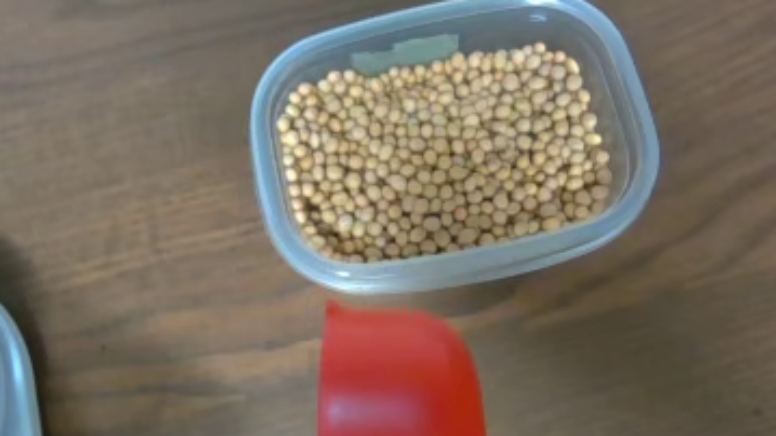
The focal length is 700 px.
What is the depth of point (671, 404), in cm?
32.2
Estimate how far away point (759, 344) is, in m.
0.324
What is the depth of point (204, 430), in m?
0.340
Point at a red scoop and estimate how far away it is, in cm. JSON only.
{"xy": [403, 432], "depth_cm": 10.8}
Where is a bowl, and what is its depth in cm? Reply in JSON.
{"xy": [509, 20], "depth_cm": 30.5}
